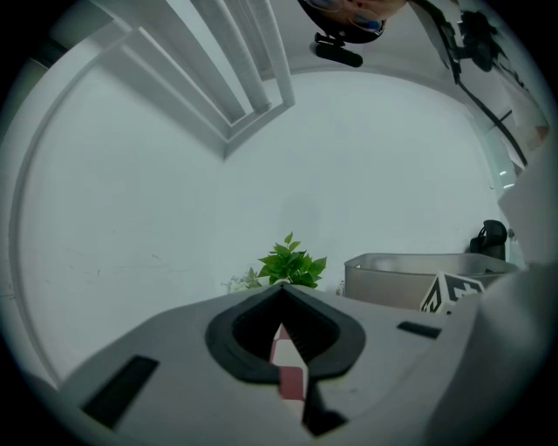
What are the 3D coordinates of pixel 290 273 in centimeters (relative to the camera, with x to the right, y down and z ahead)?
(3.8, 17.2, 41.4)

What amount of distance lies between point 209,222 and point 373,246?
0.878 m

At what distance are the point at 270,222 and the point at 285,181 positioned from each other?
23.0 cm

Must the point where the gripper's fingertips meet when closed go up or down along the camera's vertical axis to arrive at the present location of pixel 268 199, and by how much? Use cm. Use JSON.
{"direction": "up", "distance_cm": 17.3}

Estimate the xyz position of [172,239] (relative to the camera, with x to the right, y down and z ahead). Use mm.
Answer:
(-465, 81, 481)

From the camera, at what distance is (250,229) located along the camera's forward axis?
28.18 inches

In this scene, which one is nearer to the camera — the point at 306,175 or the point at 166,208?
the point at 166,208

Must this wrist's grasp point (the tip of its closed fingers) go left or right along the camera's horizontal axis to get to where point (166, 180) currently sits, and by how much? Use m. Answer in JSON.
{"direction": "left", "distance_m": 0.475}

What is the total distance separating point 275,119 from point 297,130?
0.567 ft

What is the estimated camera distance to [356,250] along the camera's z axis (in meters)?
0.575

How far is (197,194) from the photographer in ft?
2.013

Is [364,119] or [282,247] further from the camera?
[364,119]

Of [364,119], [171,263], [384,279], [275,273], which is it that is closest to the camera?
[384,279]

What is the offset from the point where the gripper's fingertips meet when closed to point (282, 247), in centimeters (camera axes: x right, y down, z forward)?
(0.5, 3.9, 34.5)

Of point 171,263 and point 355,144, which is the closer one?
point 171,263

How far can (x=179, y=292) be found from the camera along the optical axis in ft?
1.609

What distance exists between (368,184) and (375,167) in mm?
104

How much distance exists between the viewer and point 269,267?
39.7cm

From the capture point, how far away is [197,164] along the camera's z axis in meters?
0.588

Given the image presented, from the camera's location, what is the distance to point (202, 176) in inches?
24.99

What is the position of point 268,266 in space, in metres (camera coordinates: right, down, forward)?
(-0.032, 0.139, 0.398)

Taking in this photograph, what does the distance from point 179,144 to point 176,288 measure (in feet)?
2.171

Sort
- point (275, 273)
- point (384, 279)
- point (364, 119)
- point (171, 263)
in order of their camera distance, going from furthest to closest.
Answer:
point (364, 119) → point (171, 263) → point (275, 273) → point (384, 279)

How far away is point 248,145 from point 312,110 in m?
0.454

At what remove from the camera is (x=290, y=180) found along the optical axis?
67.2 cm

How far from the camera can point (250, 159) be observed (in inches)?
29.05

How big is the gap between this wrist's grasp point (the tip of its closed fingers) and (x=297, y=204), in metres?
0.571
